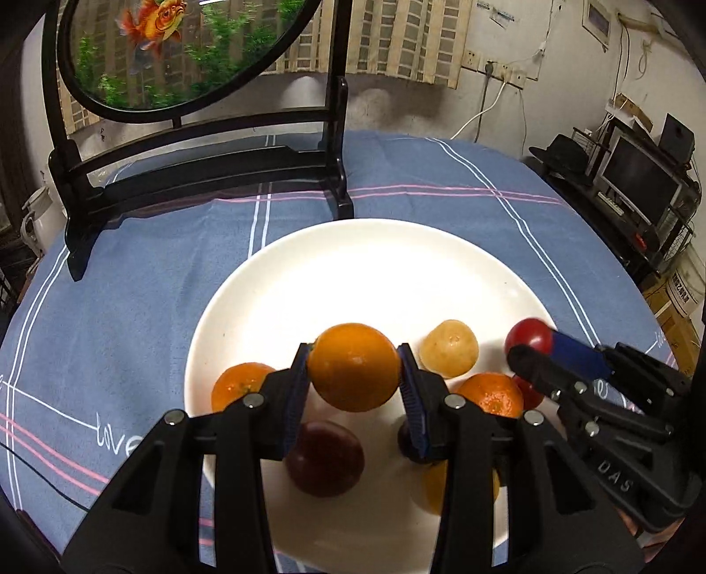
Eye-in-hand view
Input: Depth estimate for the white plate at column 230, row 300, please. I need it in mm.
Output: In camera coordinates, the white plate at column 230, row 300 has a depth of 166 mm.
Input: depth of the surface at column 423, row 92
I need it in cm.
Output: Relative to the camera, the surface at column 423, row 92 sits at a depth of 77.6 cm.
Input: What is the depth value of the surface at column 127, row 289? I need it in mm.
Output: From where the picture was taken, the surface at column 127, row 289 is about 188 mm away.
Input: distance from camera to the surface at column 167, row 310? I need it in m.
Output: From the lens, the surface at column 167, row 310 is about 0.178 m away.
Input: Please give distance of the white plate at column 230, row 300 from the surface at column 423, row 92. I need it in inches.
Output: The segment joining the white plate at column 230, row 300 and the surface at column 423, row 92 has a length of 38.3 in.
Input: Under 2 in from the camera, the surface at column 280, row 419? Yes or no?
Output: no
